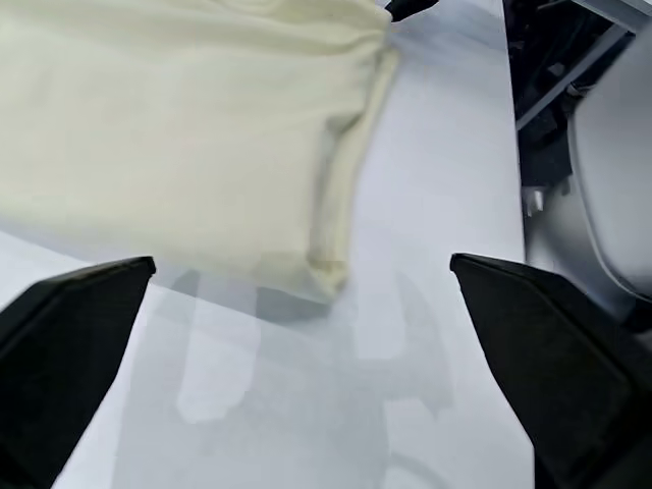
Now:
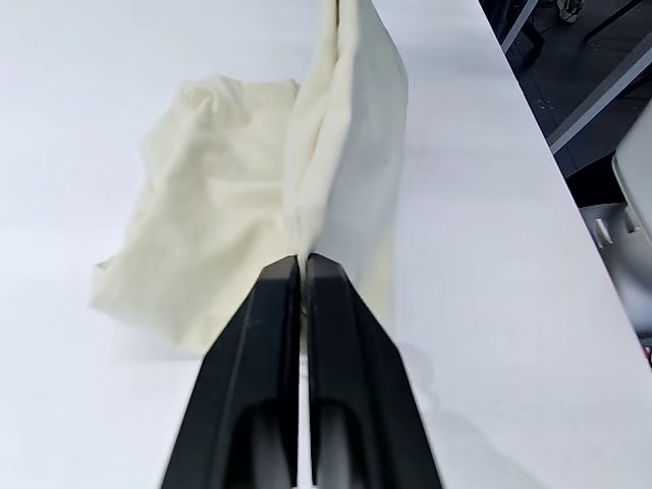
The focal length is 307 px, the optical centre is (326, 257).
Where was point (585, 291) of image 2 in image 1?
[487, 234]
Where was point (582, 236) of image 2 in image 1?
[508, 192]
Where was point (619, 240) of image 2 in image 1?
[549, 207]
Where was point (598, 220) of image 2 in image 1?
[537, 193]
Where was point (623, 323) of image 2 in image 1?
hidden
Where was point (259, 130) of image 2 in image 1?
out of view
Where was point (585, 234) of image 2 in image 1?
[513, 192]
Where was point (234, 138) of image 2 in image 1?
out of view
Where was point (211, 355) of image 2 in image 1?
on the gripper
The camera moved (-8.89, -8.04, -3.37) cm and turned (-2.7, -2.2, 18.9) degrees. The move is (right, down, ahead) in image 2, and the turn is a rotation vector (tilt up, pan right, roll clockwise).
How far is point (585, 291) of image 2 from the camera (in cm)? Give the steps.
In image 1: (487, 234)
Lens distortion: small
With the camera's turn undone = (487, 234) rotated by (2.7, 2.2, -18.9) degrees = (484, 165)
Shift in y = 165 − 291 = -126 px
Pixels from centre = 165 − 257 = -92 px
Depth = (focal length × move down − pixels from centre × move ahead) ÷ shift = (307 × (-8.04) − (-92) × (-3.37)) ÷ (-126) = (-2468.28 − 310.04) ÷ (-126) = -2778.32 ÷ (-126) = 22.1 cm
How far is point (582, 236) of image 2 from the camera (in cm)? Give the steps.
In image 1: (508, 192)
Lens distortion: small
With the camera's turn undone = (508, 192) rotated by (2.7, 2.2, -18.9) degrees = (492, 115)
Shift in y = 115 − 236 = -121 px
Pixels from centre = 115 − 257 = -142 px
Depth = (focal length × move down − pixels from centre × move ahead) ÷ shift = (307 × (-8.04) − (-142) × (-3.37)) ÷ (-121) = (-2468.28 − 478.54) ÷ (-121) = -2946.82 ÷ (-121) = 24.4 cm
